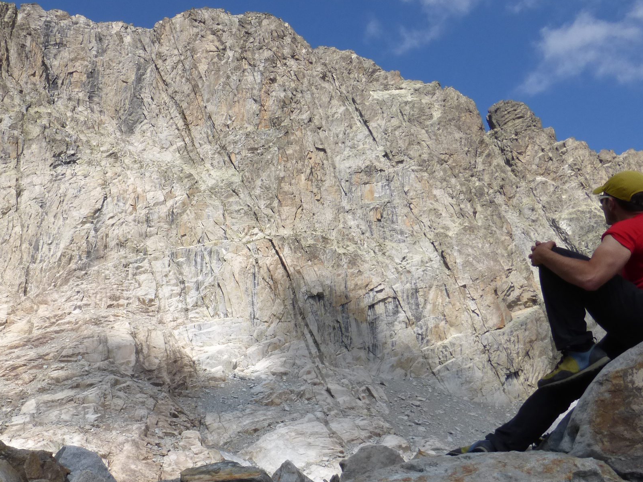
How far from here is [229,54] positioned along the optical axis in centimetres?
4827

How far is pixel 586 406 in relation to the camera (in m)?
4.18

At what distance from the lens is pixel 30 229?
36.6 meters

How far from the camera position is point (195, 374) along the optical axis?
30.9 m

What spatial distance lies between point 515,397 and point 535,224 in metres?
18.2

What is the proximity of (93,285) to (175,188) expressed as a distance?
8791 millimetres

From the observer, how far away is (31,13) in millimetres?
46856

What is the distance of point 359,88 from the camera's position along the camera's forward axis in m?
52.9

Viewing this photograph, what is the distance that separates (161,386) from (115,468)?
743 centimetres

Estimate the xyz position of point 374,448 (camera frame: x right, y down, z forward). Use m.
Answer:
(0.58, 2.31, 7.08)

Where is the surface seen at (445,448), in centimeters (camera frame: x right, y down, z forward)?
(536, 903, 2795)

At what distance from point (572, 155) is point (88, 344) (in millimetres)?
47580

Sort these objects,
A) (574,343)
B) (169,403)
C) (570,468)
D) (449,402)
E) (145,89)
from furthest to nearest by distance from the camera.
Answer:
(145,89)
(449,402)
(169,403)
(574,343)
(570,468)

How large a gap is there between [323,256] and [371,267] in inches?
121

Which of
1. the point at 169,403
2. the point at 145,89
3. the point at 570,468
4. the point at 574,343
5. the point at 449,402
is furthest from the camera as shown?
the point at 145,89

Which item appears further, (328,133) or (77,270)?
(328,133)

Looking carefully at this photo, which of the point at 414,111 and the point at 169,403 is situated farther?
the point at 414,111

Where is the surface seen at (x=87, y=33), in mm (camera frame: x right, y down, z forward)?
(-17295, -15289, 47103)

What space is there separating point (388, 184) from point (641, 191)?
40.6m

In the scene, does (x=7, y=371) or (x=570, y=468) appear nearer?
(x=570, y=468)

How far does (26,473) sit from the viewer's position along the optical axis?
726cm

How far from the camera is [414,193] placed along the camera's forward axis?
149 ft

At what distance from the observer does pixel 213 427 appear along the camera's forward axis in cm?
2693
